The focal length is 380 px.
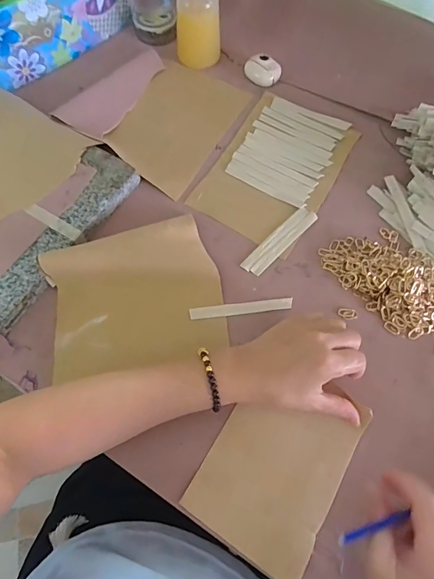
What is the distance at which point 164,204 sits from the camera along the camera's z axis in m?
0.480

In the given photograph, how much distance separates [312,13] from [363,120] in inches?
7.22

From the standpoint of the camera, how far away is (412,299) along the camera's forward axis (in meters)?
0.420

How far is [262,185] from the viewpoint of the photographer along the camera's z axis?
1.637 feet

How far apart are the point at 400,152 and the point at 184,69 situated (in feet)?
1.108

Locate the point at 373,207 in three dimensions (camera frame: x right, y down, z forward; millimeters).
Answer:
(201, -105, 487)

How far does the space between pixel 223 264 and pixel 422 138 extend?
1.002 feet

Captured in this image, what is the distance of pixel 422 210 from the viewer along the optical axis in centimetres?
46.7

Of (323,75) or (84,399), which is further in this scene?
(323,75)

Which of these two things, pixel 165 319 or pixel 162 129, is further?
pixel 162 129

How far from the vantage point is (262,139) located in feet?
1.732

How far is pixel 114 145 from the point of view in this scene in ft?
1.618

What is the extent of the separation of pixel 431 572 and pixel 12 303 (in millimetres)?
418

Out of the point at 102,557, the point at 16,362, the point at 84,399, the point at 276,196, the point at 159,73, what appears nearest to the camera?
the point at 84,399

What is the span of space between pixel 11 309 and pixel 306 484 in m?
0.342

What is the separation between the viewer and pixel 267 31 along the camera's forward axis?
0.591 m

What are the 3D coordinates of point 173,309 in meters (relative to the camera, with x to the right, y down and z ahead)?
(-0.048, 0.022, 0.421)

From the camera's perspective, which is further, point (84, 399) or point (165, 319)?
point (165, 319)

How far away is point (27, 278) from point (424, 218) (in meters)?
0.468

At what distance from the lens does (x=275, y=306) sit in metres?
0.431

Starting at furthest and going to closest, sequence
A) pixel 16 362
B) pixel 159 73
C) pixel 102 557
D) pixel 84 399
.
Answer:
pixel 159 73 > pixel 16 362 > pixel 102 557 > pixel 84 399

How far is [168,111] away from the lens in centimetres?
53.8

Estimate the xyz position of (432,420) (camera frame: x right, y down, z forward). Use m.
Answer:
(0.219, 0.133, 0.386)
